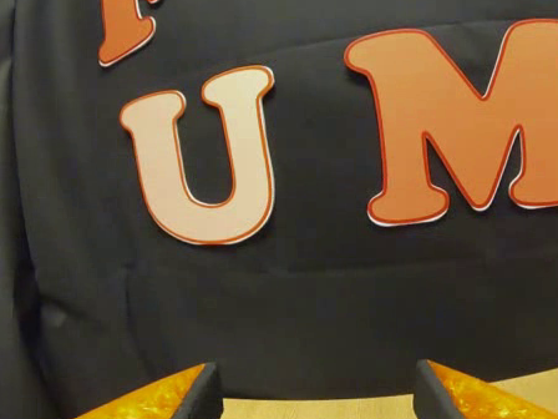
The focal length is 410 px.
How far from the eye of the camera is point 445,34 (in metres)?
0.511

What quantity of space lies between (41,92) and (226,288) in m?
0.659

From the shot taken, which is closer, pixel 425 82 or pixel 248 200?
pixel 425 82

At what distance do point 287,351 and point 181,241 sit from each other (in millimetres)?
303

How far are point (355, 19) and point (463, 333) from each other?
2.021ft

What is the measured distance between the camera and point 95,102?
74.9cm

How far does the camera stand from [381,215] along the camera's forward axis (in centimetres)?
59.9

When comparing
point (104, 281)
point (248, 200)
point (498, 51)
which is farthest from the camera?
point (104, 281)

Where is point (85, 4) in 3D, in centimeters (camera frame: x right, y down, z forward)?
(-46.3, -52.8, 73.2)

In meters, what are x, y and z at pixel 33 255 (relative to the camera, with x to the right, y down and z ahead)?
(-0.564, 0.120, 0.782)

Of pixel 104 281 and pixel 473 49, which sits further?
pixel 104 281

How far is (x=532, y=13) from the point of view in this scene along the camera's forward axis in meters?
0.451

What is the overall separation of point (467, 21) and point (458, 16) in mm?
16

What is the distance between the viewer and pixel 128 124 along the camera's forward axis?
715mm

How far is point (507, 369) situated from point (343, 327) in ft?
1.082

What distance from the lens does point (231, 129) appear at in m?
0.645

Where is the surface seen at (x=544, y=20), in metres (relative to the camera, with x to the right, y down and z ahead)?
(0.402, -0.331, 0.446)

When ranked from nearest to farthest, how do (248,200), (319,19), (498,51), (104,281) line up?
(498,51) < (319,19) < (248,200) < (104,281)

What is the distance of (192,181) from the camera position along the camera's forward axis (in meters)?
0.691

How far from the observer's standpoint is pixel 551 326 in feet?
1.812

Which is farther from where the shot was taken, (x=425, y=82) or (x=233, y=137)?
(x=233, y=137)

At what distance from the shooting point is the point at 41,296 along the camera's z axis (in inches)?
30.71

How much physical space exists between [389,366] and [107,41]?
0.916 metres
